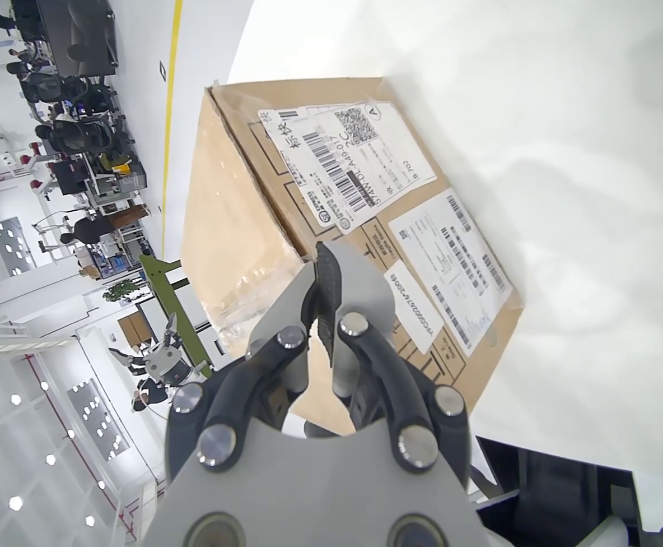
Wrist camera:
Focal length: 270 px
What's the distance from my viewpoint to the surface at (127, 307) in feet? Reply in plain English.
The camera depth at the surface at (127, 307) is 18.1 feet.
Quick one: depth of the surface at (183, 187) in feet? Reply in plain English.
From the lens, the surface at (183, 187) is about 9.2 feet away.
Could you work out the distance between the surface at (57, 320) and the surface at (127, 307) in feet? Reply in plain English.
The distance from the surface at (57, 320) to the surface at (127, 307) is 4.4 feet.
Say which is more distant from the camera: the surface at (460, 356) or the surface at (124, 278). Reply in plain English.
From the camera's viewpoint, the farther of the surface at (460, 356) and the surface at (124, 278) is the surface at (124, 278).
